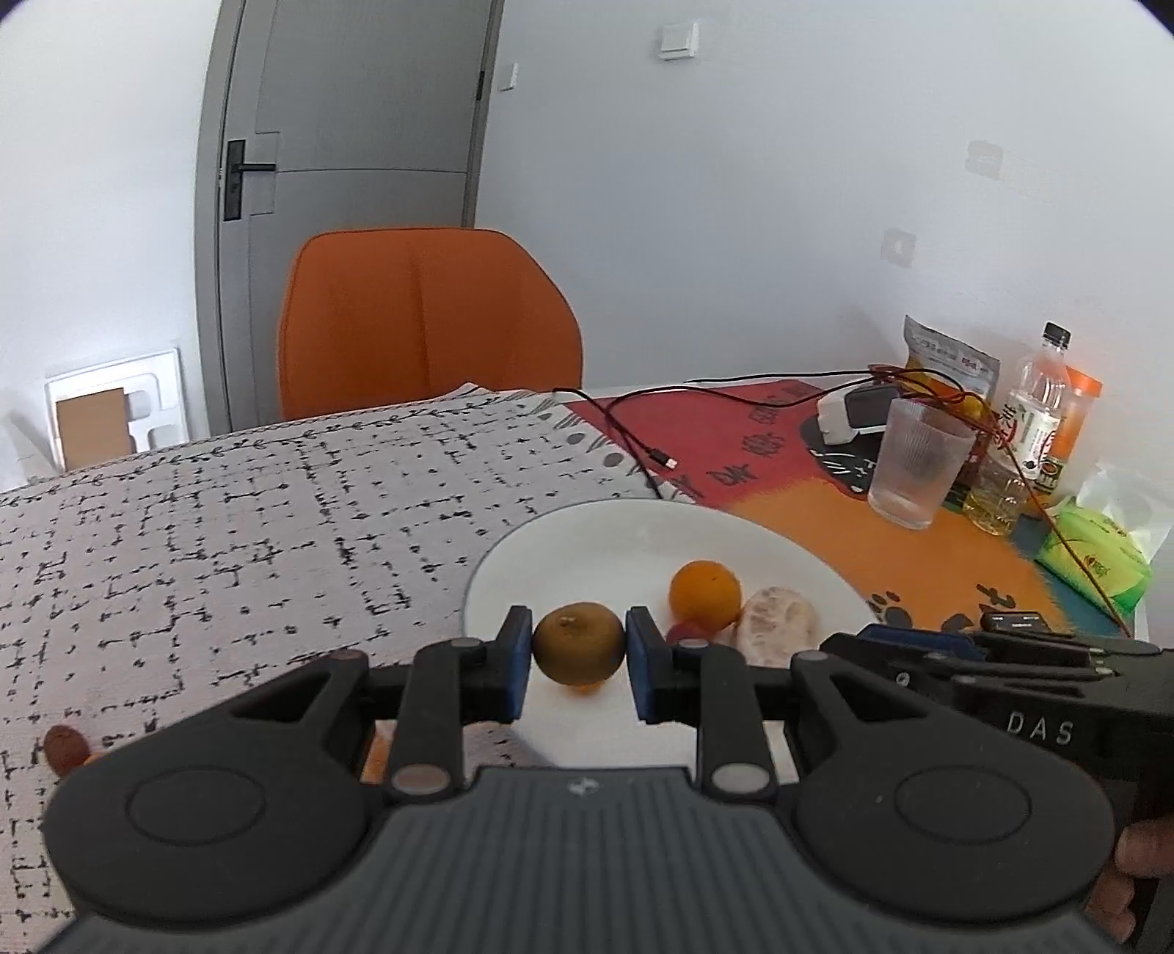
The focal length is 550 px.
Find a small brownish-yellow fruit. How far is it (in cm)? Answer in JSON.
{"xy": [580, 637], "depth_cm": 13.3}
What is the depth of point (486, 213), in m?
1.519
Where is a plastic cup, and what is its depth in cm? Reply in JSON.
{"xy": [927, 445], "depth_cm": 39.5}
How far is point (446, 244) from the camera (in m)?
0.758
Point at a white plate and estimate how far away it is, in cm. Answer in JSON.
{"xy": [617, 555], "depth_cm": 30.4}
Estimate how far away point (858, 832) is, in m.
0.046
